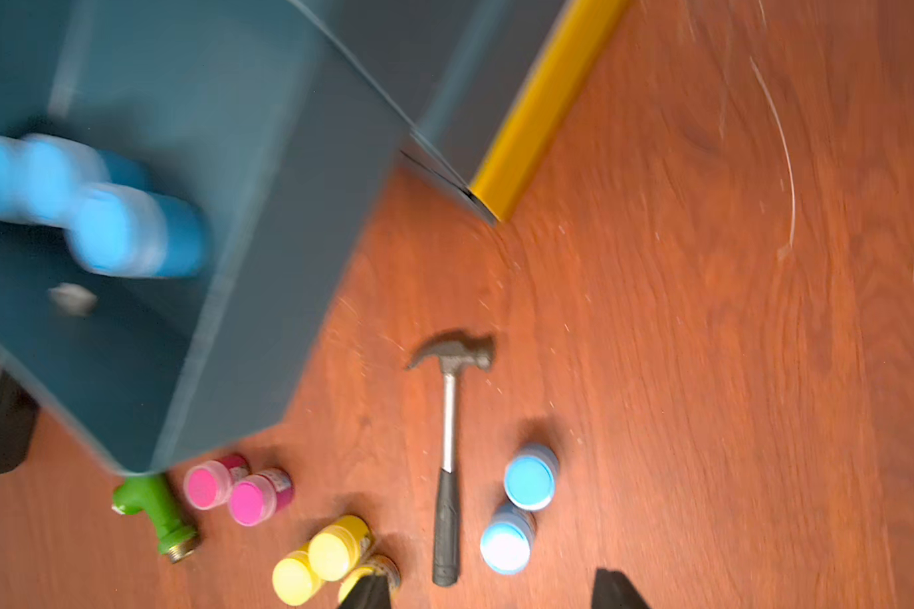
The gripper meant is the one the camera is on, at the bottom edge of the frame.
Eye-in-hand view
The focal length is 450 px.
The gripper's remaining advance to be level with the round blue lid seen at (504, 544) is 14 centimetres.
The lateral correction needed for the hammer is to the left.
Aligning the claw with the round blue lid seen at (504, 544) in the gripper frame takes 1 centimetre right and 15 centimetres down.
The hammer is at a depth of 31 centimetres.
